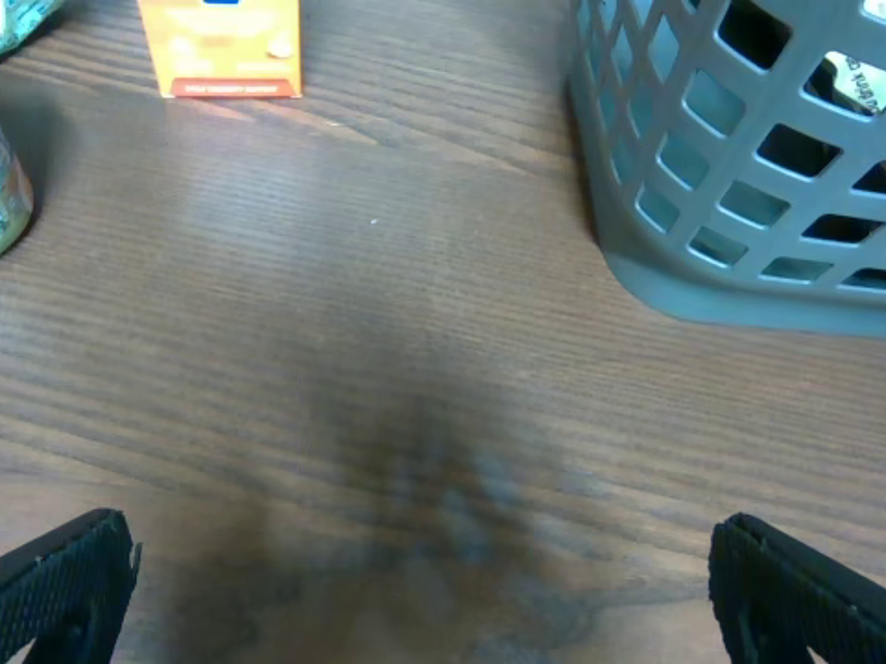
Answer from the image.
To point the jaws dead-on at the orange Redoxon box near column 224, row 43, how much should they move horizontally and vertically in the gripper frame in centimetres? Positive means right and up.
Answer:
[-8.9, 7.1]
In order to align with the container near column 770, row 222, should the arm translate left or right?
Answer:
right
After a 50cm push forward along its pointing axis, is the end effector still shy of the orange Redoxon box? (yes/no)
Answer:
No.
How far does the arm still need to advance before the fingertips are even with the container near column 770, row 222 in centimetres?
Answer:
14.0
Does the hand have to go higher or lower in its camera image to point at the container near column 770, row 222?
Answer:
up
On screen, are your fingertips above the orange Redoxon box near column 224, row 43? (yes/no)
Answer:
No.
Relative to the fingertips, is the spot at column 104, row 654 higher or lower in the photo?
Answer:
Lower.
